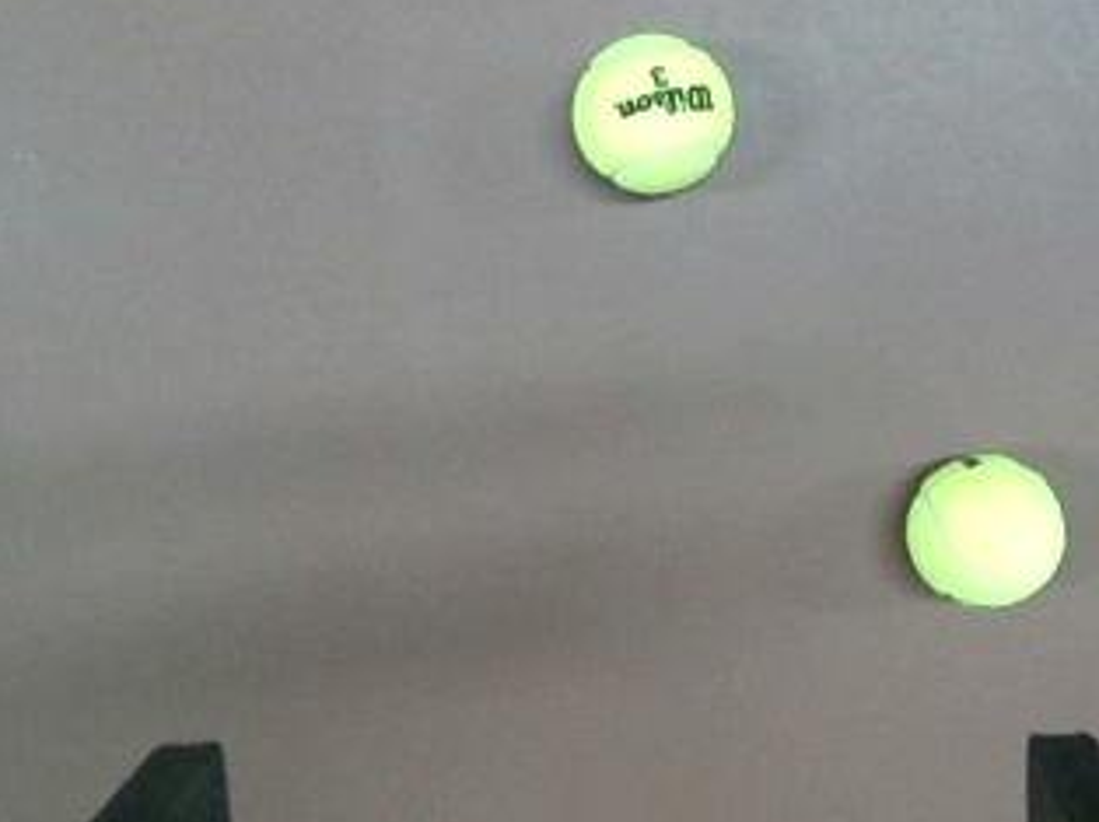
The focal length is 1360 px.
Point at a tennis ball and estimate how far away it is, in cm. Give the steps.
Location: (652, 106)
Edges: (609, 179), (696, 48)
Size in the image = √((696 − 609)² + (179 − 48)²) = 157 px
Physical size ≈ 6.6 cm
Distance = focal length × physical size / size in the image = 1360 × 6.6 / 157 = 57.2 cm
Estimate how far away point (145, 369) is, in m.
0.622
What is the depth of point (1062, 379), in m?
0.629
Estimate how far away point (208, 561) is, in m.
0.629
